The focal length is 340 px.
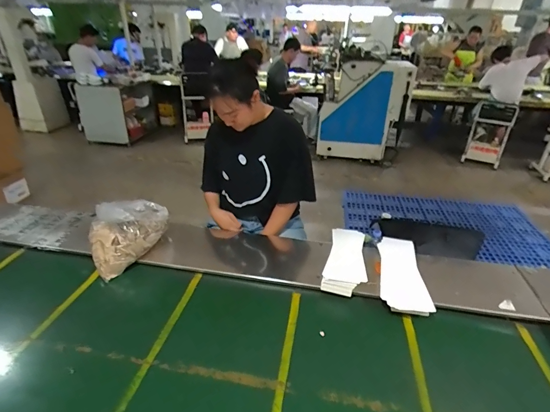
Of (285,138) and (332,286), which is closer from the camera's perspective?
(332,286)

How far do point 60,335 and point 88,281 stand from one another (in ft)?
0.703

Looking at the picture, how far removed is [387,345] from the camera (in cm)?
108.8

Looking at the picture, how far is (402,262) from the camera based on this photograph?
4.146 feet

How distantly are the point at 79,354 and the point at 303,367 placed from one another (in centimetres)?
68.2

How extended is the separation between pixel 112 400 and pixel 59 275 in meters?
0.607

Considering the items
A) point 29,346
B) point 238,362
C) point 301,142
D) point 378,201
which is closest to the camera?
point 29,346

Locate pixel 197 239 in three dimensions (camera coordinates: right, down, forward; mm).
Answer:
(-344, 150, 1520)

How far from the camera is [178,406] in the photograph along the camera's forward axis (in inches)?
33.83

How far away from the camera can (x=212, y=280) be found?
3.995 feet

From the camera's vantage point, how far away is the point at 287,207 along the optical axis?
4.814 ft

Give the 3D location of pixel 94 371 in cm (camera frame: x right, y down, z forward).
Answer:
(-46.7, 43.0, 88.5)

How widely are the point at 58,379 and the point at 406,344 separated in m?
0.986

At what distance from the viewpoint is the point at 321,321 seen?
3.814 ft

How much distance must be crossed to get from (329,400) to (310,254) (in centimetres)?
63.7

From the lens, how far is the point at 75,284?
3.942 feet

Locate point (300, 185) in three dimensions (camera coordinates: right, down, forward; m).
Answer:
(0.107, -0.085, 1.437)

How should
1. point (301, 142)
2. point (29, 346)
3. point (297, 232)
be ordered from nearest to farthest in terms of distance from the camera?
point (29, 346) → point (301, 142) → point (297, 232)

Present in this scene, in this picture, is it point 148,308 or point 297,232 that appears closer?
point 148,308

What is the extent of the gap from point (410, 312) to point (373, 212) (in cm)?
100.6

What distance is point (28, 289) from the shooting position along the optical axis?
117.2 centimetres

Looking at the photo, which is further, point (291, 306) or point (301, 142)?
point (301, 142)

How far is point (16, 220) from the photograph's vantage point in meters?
1.568
